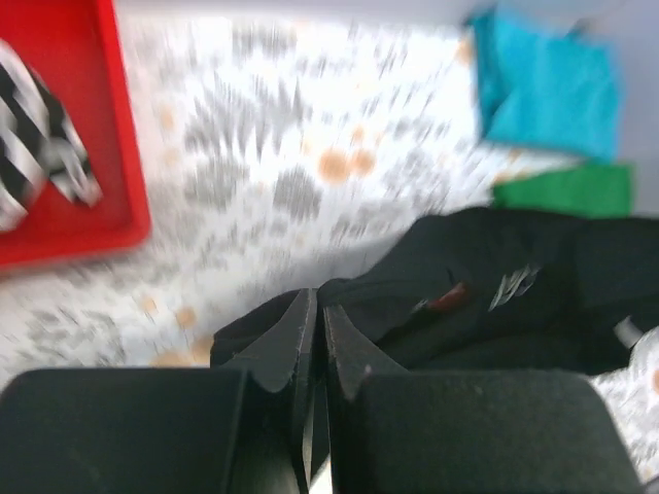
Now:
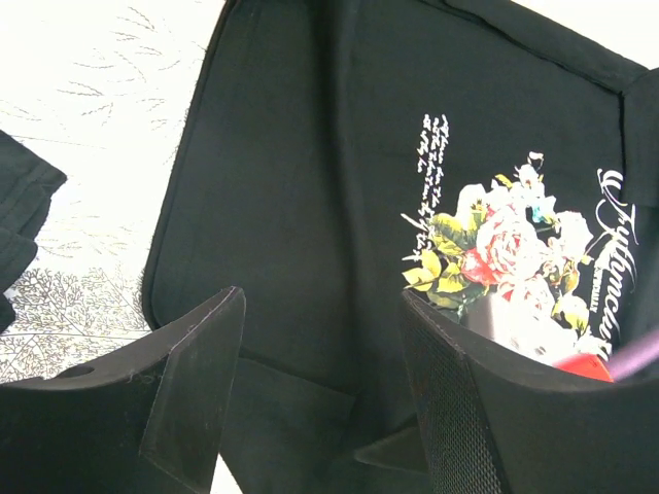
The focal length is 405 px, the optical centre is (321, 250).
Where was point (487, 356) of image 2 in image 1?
on the gripper
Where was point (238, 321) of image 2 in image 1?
on the gripper
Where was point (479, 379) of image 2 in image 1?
on the gripper
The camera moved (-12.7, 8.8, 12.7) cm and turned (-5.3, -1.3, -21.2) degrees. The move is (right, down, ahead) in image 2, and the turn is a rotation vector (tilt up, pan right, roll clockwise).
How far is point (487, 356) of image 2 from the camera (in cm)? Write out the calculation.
Match in image 1: it moves with the camera, so can't triangulate
Depth by eye ≈ 8.5 cm
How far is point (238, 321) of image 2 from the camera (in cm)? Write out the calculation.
Match in image 1: it moves with the camera, so can't triangulate
Depth by eye ≈ 14.7 cm
